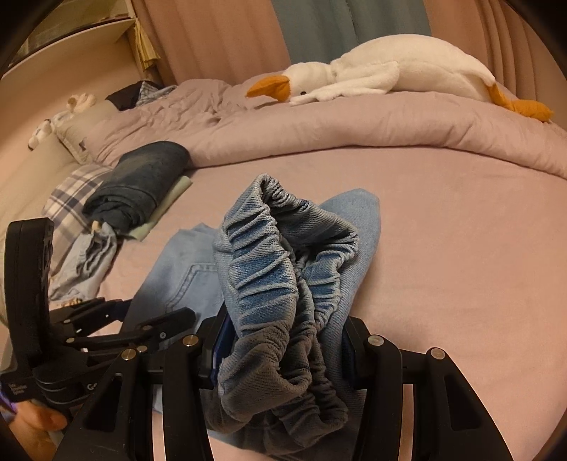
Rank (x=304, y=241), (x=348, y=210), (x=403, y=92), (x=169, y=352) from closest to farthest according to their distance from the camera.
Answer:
(x=169, y=352) → (x=304, y=241) → (x=348, y=210) → (x=403, y=92)

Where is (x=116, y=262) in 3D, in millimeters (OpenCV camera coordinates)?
(-297, 35, 306)

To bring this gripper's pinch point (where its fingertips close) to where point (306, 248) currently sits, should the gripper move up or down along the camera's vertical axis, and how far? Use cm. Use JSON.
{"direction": "up", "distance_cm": 3.4}

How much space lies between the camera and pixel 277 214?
9.9 centimetres

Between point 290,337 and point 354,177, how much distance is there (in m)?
0.248

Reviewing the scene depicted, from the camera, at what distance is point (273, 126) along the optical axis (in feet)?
1.183

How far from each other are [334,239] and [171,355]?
0.093 meters

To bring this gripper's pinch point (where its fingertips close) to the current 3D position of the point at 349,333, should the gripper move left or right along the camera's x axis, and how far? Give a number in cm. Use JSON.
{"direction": "right", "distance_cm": 2.8}

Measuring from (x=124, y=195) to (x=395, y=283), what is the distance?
1.340 feet

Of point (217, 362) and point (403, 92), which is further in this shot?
point (403, 92)

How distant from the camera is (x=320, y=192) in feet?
0.891

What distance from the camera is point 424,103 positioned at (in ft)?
0.876

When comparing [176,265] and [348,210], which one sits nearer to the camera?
[348,210]

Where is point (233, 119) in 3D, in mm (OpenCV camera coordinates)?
(-112, -278, 428)

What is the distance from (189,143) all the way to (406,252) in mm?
469

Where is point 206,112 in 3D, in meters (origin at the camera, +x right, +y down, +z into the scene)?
(-0.250, -0.424, 0.590)

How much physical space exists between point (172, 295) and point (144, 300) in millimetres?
30

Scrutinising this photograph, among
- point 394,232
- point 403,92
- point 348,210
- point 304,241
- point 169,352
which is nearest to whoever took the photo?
point 169,352

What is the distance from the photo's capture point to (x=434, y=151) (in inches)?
10.57

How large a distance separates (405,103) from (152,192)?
0.474 meters

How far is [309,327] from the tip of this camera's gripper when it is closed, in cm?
4.4

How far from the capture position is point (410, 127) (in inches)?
10.53

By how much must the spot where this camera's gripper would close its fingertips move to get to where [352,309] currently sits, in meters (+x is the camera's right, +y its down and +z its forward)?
(0.052, 0.014, 0.028)

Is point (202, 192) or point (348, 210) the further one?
point (202, 192)

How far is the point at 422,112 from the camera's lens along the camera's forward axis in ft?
0.839

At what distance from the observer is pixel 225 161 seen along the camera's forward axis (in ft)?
1.381

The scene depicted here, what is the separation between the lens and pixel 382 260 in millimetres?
177
